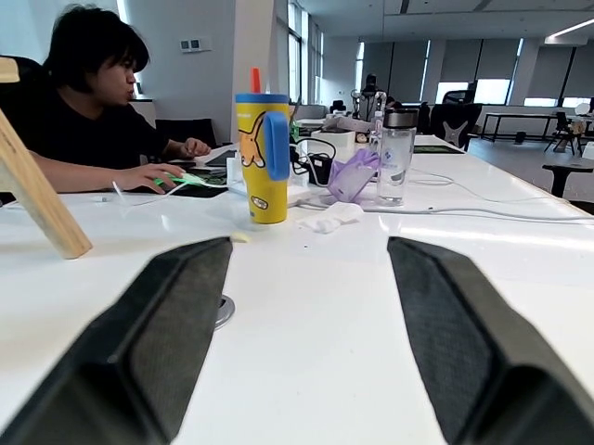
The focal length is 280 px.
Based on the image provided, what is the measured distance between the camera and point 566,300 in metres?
0.298

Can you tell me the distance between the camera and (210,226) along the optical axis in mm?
488

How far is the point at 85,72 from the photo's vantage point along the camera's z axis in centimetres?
80.0

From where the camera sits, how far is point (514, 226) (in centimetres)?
48.6

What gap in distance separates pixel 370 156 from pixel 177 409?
603 mm

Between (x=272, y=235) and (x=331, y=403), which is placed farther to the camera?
(x=272, y=235)

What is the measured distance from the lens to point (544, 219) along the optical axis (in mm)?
515

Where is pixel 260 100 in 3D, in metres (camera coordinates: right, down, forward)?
(-0.060, -0.202, 0.420)

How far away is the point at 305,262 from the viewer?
14.68 inches

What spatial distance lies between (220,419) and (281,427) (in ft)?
0.132

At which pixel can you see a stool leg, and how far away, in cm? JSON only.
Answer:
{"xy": [37, 206], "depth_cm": 33.0}

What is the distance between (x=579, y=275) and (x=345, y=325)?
313mm

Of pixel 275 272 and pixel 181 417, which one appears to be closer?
pixel 181 417

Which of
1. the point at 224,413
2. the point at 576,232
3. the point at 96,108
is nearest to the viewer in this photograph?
the point at 224,413

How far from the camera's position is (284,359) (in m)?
0.227

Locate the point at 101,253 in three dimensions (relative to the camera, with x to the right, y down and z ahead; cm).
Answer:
(-27.8, 2.5, 39.3)

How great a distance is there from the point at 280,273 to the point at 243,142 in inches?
9.27

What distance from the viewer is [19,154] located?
30.9cm
